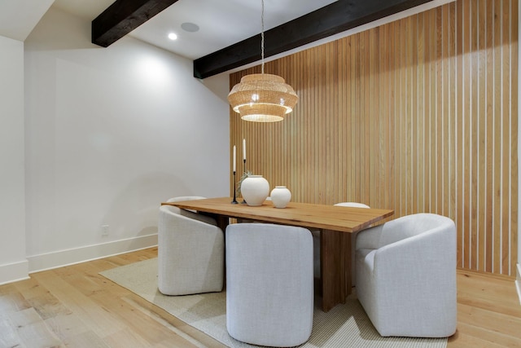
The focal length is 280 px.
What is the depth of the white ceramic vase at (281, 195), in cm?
231.2
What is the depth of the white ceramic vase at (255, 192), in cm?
245.7
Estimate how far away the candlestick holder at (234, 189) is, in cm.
269.3
